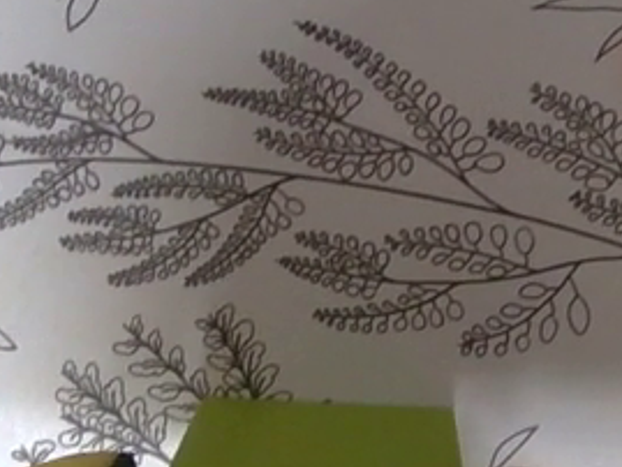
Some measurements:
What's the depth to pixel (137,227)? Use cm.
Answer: 11.3
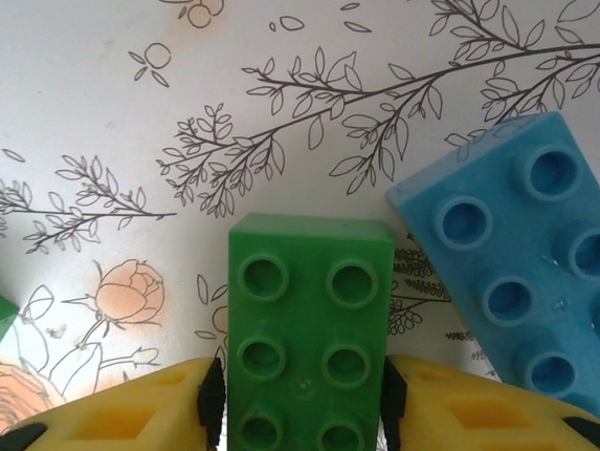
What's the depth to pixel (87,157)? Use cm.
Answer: 9.7
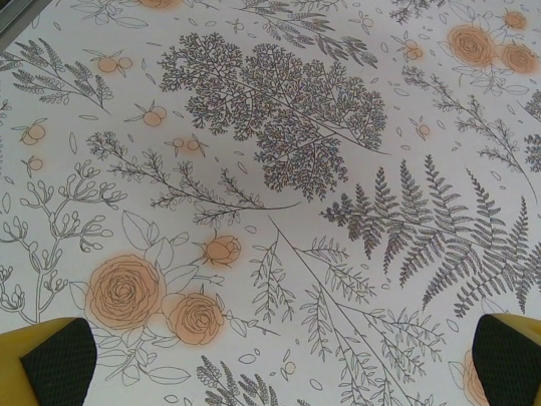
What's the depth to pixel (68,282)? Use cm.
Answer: 20.9
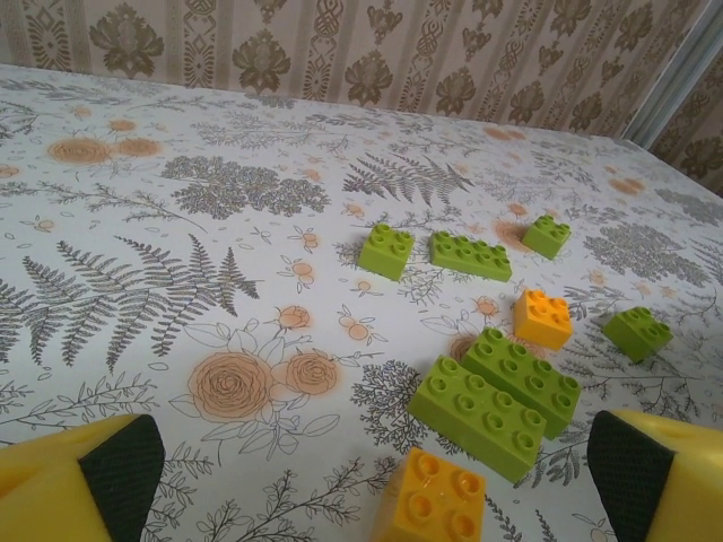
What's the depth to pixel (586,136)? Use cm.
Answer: 73.0
